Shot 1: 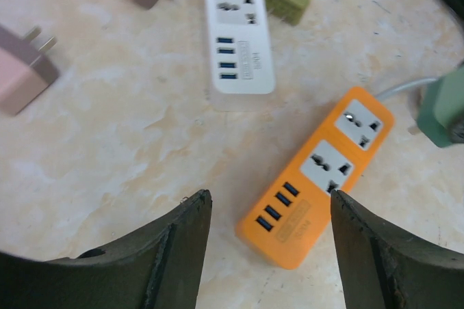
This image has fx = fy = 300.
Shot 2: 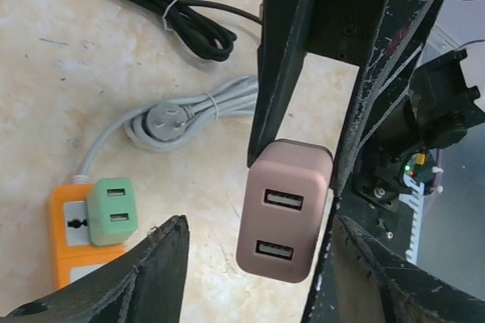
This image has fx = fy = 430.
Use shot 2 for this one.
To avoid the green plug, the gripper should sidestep right.
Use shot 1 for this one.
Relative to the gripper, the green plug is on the right.
